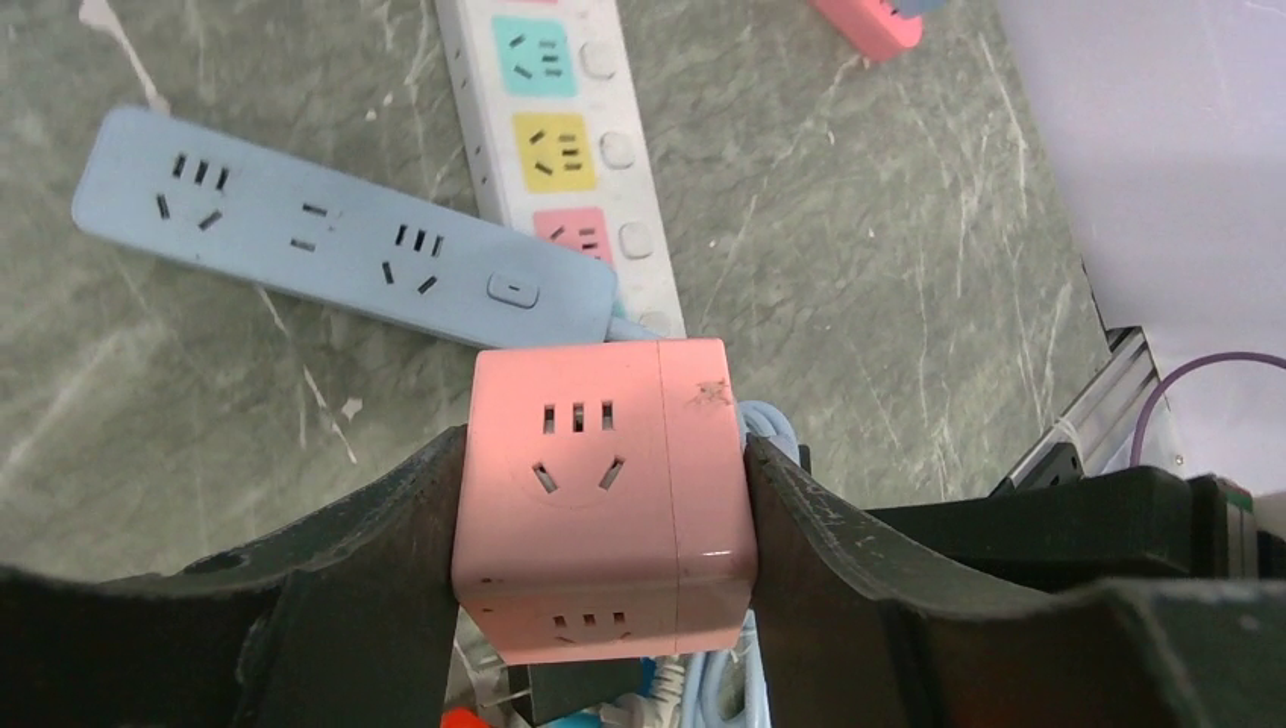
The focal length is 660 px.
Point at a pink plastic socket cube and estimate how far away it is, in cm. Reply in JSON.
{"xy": [604, 561], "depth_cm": 12.3}
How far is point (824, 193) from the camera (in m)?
0.41
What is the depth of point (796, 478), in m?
0.12
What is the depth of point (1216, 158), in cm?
52.2
